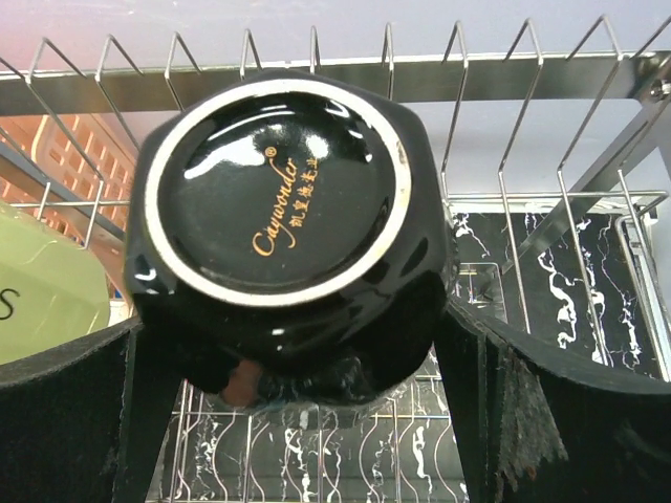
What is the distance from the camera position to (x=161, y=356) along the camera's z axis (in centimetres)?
11.7

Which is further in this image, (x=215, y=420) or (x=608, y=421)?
(x=215, y=420)

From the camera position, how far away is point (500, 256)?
539 mm

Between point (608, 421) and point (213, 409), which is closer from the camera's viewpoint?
point (608, 421)

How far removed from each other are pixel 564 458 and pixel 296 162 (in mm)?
80

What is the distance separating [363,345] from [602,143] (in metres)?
0.510

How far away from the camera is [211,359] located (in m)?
0.090

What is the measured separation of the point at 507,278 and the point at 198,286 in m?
0.506

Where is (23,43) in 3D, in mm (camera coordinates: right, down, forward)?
(-279, -189, 365)

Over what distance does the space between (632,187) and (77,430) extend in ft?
2.225

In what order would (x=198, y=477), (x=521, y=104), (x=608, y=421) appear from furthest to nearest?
(x=198, y=477) > (x=521, y=104) > (x=608, y=421)

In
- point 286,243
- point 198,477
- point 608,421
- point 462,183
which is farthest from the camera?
point 462,183

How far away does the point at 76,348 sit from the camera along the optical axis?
0.090 meters

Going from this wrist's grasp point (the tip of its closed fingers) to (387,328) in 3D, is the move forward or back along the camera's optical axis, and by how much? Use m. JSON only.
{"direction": "back", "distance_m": 0.056}

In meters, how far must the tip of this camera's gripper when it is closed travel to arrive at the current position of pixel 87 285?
0.095

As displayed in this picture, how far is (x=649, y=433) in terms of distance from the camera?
0.053m

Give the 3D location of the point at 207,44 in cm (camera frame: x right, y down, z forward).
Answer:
(-11.4, -18.7, 36.2)

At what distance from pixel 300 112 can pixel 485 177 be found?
1.610 ft

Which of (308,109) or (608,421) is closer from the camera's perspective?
(608,421)

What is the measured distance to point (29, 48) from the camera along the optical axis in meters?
0.369

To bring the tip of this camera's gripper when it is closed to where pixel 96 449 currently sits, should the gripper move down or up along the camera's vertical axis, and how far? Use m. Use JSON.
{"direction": "down", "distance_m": 0.023}

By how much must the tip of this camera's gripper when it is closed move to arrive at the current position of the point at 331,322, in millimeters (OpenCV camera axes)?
(7, -3, -63)

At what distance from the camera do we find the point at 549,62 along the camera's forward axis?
0.193 m

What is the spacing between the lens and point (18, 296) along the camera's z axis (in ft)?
0.437

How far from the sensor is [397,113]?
0.329 ft

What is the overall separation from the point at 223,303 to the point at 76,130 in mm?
378

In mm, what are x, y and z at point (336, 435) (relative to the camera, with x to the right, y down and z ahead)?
(0, 206, 469)
